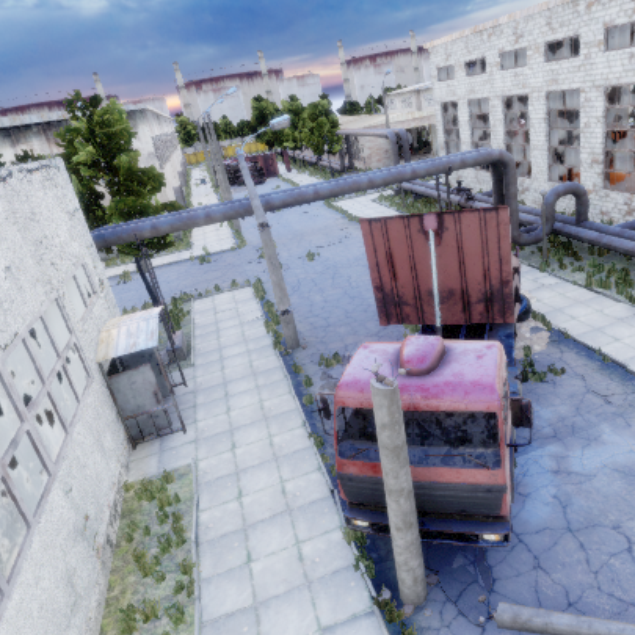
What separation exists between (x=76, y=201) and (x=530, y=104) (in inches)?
993

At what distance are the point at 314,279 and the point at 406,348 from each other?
17527 millimetres

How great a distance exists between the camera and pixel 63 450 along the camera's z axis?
10.6 m

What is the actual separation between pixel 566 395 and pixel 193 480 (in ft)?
32.7

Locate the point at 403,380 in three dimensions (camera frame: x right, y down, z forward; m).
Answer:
(1.49, 1.05, 8.43)

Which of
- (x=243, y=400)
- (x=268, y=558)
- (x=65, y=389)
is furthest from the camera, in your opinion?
(x=65, y=389)

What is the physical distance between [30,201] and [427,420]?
34.3 ft

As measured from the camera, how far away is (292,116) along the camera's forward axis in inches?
2645

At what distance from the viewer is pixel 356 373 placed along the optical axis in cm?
893

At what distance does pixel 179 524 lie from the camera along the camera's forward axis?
1167cm

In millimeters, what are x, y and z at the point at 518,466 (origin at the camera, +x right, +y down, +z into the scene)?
(4606, 3384, 11115)

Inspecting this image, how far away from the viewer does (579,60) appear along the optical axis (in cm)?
2387

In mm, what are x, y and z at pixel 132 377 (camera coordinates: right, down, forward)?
(-5110, 1644, 14862)

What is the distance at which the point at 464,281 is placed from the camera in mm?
10469

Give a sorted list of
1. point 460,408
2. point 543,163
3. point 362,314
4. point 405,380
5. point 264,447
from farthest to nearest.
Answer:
point 543,163
point 362,314
point 264,447
point 405,380
point 460,408

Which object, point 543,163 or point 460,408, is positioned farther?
point 543,163

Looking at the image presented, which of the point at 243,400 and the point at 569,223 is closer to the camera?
the point at 243,400

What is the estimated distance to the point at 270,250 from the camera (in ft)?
59.2

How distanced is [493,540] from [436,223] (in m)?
5.91

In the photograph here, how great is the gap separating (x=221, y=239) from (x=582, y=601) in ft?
114

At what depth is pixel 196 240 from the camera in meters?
40.3

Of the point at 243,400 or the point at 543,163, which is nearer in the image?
the point at 243,400

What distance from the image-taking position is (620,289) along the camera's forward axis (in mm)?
17511
